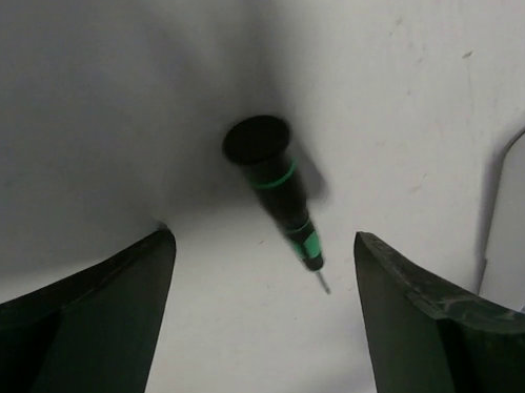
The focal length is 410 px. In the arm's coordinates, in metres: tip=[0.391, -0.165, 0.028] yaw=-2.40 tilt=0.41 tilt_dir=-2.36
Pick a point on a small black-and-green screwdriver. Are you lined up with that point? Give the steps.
Small black-and-green screwdriver: at (277, 193)
Where the gripper would land: (250, 214)
Error right in the picture: about 0.005 m
Error up in the picture: about 0.029 m
Picture right, in the arm's axes = (cos(yaw), sin(yaw)) = (cos(-2.40), sin(-2.40)) = (-0.737, -0.675)
Picture up, in the arm's axes = (-sin(yaw), cos(yaw)) = (0.675, -0.737)
Move = error right * picture right + error up * picture up = 0.005 * (-0.737, -0.675) + 0.029 * (0.675, -0.737) = (0.016, -0.025) m
Goal = tip + move = (0.391, -0.165) + (0.016, -0.025) = (0.407, -0.190) m
Distance to move = sqrt(0.016^2 + (-0.025)^2) = 0.030 m
Lined up (within 0.02 m)? 0.030 >= 0.02, so no
